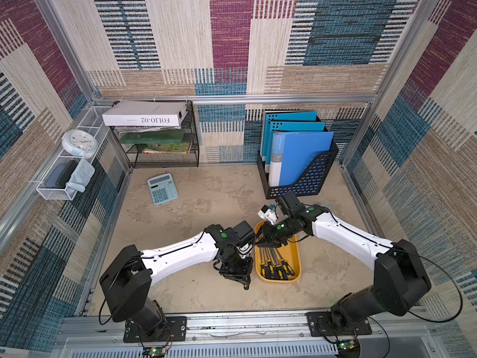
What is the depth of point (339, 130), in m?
1.12
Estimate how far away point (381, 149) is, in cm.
97.8
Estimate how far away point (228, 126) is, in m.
1.10
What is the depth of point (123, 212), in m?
1.05
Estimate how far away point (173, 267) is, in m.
0.48
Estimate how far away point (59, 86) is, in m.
0.78
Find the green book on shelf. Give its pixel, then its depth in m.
(170, 136), 1.032 m
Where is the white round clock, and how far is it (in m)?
(80, 143), 0.763 m
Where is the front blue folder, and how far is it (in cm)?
(292, 153), 94.0 cm
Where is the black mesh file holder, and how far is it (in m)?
(308, 180), 1.008 m
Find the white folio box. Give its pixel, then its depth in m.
(173, 113), 0.787 m
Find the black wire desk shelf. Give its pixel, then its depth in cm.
(146, 131), 82.0 cm
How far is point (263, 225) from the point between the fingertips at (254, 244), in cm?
8.7
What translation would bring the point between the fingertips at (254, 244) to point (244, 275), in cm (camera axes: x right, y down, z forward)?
-4.5, 5.7, -14.1
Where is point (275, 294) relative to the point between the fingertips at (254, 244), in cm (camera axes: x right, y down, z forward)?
7.7, 18.8, 1.8
